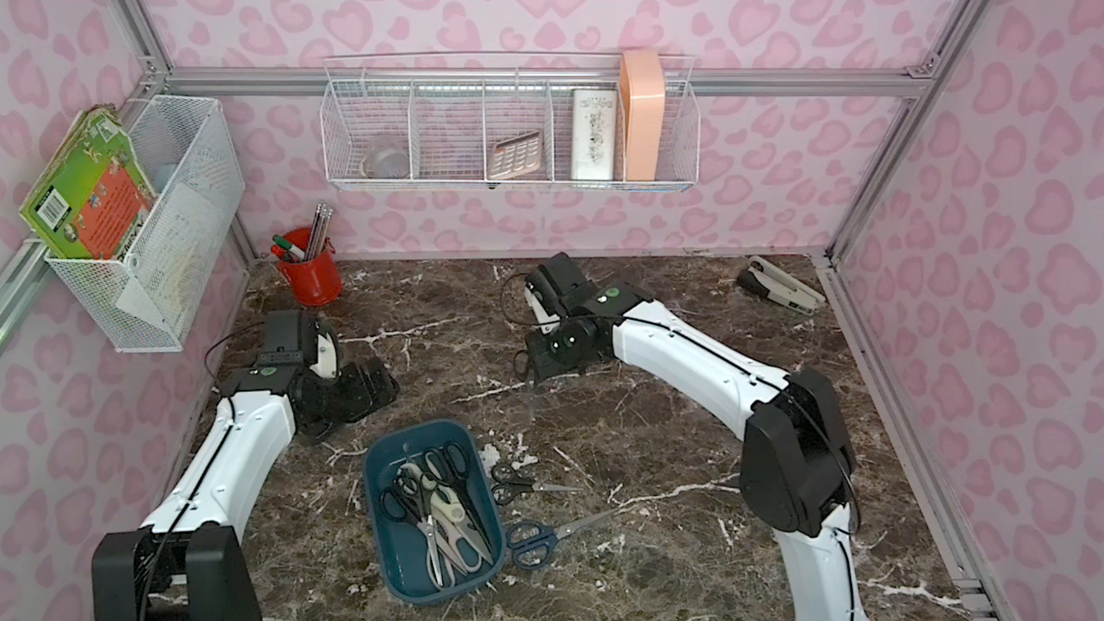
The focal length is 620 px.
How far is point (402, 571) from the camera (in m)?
0.841
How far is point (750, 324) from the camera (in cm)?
112.0
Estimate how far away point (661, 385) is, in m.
1.043
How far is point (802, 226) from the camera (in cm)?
123.2
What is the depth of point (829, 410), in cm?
55.0
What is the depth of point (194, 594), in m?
0.425
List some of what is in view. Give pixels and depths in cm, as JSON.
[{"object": "beige kitchen scissors", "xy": [439, 495], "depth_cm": 90.0}, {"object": "black scissors", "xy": [449, 464], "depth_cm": 92.9}, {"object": "pink handled scissors", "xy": [465, 553], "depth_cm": 85.7}, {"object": "tape roll in basket", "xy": [381, 163], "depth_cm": 94.9}, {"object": "white paper in basket", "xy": [177, 233], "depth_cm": 87.4}, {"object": "small pink calculator", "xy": [523, 152], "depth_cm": 96.5}]
